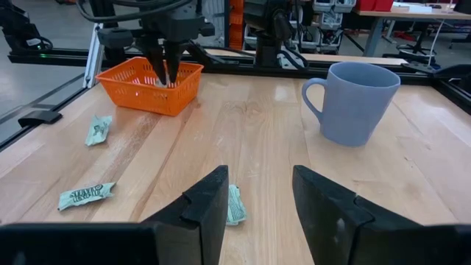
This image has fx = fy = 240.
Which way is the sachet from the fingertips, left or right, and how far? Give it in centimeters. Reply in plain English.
The lateral move that lines the hand up with the sachet is 1.3 cm to the left.
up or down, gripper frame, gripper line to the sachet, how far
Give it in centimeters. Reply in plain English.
In the gripper's frame, the sachet sits relative to its pointing line, up or down, at 10.5 cm down.
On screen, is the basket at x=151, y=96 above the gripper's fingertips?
Yep.
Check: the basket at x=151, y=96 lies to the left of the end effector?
yep
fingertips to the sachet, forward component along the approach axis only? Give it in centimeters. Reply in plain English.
In the pointing direction, the distance still to close between the jaws and the sachet is 11.7 cm.
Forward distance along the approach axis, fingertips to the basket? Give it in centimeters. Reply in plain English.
Measured along the approach axis, the fingertips are short of the basket by 27.8 cm.
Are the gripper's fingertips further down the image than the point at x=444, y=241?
Nope.
